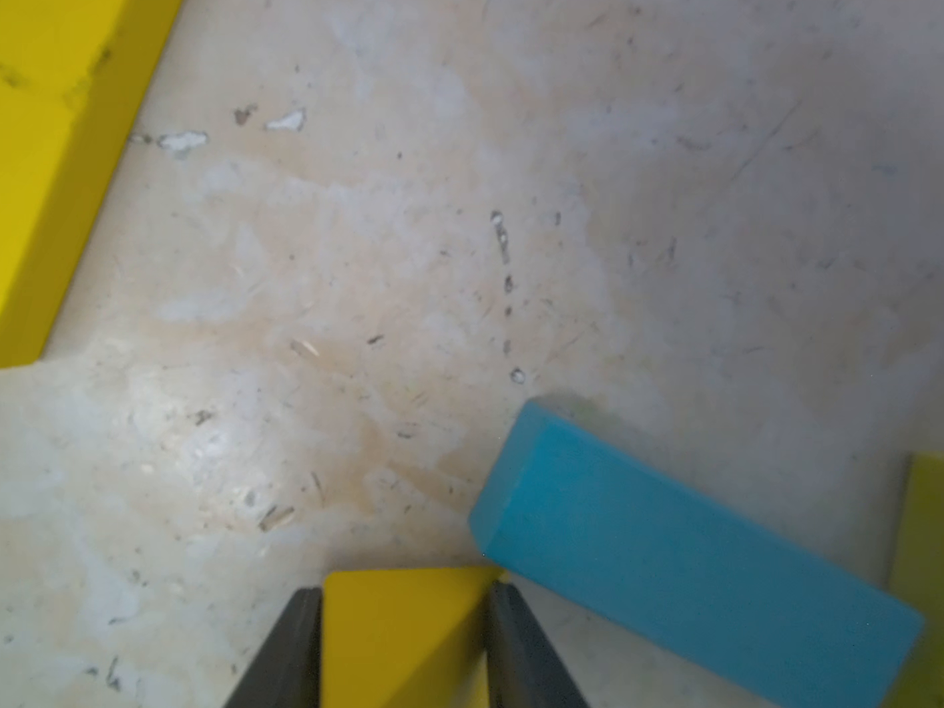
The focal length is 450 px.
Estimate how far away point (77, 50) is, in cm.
7.5
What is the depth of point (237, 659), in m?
0.10
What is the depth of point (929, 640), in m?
0.10
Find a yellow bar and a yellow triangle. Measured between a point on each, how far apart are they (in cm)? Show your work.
Yellow bar: at (50, 13), depth ~ 7.4 cm
Yellow triangle: at (432, 628), depth ~ 7.6 cm
Gap in the image plane ~ 11.5 cm
Depth gap = 7.6 - 7.4 = 0.2 cm
Straight-line distance = sqrt(gap in the image plane**2 + depth gap**2) = sqrt(11.5**2 + 0.2**2) = 11.5 cm
